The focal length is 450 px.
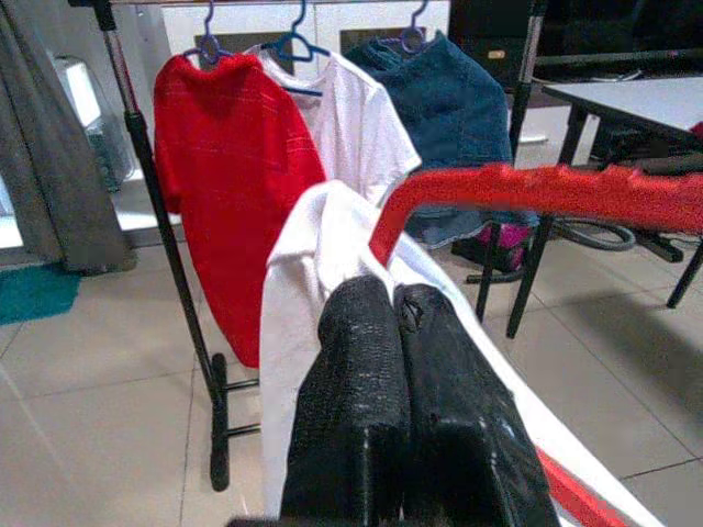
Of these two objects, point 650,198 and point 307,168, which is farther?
point 307,168

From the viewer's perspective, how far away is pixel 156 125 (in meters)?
0.70

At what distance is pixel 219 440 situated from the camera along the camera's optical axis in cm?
90.2

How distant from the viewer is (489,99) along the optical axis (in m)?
0.67

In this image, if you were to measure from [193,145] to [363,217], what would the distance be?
0.63 metres

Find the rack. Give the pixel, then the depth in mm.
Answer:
[144, 165], 667 mm

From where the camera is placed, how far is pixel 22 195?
3.815ft

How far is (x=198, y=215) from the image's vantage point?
73.9cm

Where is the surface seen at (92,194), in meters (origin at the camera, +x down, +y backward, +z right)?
(-0.188, -1.199, -0.698)

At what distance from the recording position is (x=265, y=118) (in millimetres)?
604

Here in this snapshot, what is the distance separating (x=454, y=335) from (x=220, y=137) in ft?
2.13

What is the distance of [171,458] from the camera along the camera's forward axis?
89.7 centimetres

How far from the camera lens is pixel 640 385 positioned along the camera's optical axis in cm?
103.3

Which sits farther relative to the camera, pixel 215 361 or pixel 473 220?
pixel 215 361

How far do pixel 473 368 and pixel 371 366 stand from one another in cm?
1.6

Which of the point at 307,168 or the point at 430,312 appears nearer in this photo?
the point at 430,312

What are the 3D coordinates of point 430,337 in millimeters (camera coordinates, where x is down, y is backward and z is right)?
(12, -72, 12)

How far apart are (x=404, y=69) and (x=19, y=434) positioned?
104.4 centimetres
